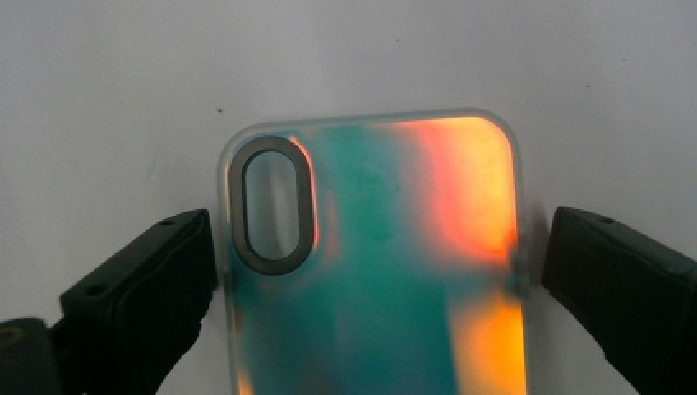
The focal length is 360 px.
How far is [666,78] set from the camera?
9.6cm

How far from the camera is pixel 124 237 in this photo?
0.316 feet

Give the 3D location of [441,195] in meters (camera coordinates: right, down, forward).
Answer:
(0.025, -0.001, 0.096)

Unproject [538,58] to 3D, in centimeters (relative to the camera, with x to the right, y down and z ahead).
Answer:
(5.2, -3.8, 9.6)

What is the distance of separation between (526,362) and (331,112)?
8.7 cm

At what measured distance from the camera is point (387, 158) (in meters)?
0.090

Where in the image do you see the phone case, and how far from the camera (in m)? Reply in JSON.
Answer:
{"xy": [373, 264], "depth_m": 0.087}

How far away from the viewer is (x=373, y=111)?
9.6cm

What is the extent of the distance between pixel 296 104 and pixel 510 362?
91 millimetres

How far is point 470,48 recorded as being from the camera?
0.096m

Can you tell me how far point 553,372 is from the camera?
0.097 metres

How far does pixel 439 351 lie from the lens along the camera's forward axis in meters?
0.087

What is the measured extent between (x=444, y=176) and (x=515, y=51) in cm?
3.9

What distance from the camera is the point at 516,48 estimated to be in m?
0.096

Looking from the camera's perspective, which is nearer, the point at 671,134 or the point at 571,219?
the point at 571,219

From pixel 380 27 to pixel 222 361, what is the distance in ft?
0.317
